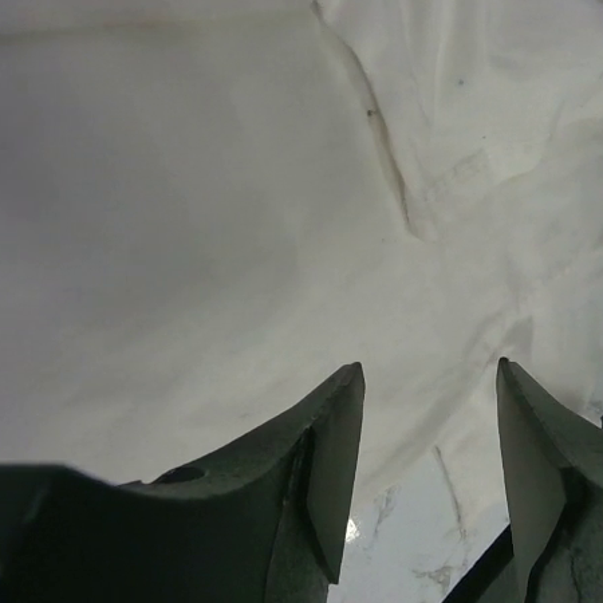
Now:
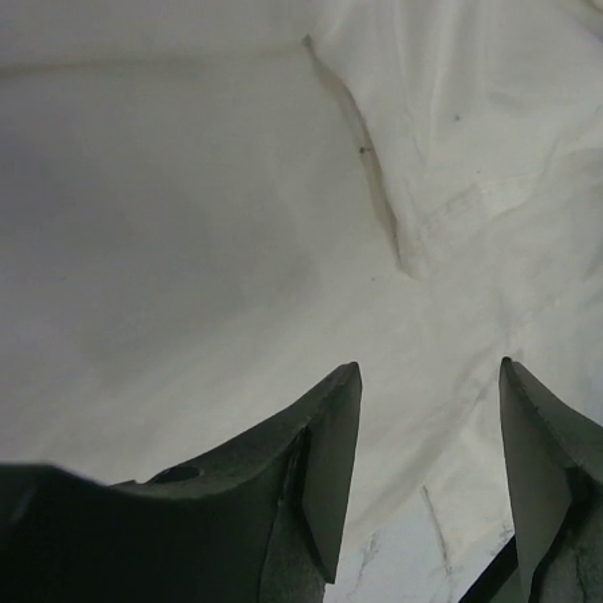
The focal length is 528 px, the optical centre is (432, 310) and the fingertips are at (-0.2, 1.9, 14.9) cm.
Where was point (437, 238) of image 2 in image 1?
[445, 202]
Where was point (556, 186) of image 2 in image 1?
[564, 154]
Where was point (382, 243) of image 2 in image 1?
[391, 204]
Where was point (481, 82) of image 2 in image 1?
[484, 46]
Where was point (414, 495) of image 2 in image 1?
[427, 453]
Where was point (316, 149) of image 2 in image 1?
[326, 111]
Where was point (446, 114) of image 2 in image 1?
[451, 78]
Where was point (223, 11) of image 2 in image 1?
out of view
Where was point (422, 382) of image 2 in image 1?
[433, 344]
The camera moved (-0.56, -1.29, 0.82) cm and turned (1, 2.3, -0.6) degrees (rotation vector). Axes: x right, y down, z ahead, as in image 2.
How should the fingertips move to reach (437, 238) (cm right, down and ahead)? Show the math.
Same point in image 1: (445, 202)
Lens distortion: small
Corrected for the turn = (445, 202) rotated by (-1, -2.3, 0.6) degrees = (425, 212)
Disparity in y = 212 - 238 = -26 px
Pixels from centre = 212 - 310 = -98 px
Depth = (focal length * move down - pixels from centre * move ahead) / disparity = (528 * (-1.29) - (-98) * 0.82) / (-26) = (-681.12 - (-80.36)) / (-26) = -600.76 / (-26) = 23.1 cm
Right of the camera = (x - centre x) * depth / focal length = (437 - 432) * 23.1 / 528 = 0.2 cm
Down from the camera = (y - centre y) * depth / focal length = (238 - 310) * 23.1 / 528 = -3.1 cm
Offset = (right, down, depth) - fingertips = (0.2, -3.1, 23.1) - (-0.2, 1.9, 14.9) = (0.4, -5.0, 8.2) cm
Is that point where the fingertips would close? no
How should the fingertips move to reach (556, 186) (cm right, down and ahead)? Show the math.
Same point in image 1: (564, 154)
Lens distortion: small, but there's too little parallax to triangulate reliably
Depth by eye: about 27.5 cm
Right of the camera = (x - centre x) * depth / focal length = (556 - 432) * 27.5 / 528 = 6.5 cm
Down from the camera = (y - centre y) * depth / focal length = (186 - 310) * 27.5 / 528 = -6.5 cm
Offset = (right, down, depth) - fingertips = (6.5, -6.5, 27.5) - (-0.2, 1.9, 14.9) = (6.7, -8.4, 12.6) cm
Is that point where the fingertips would close? no
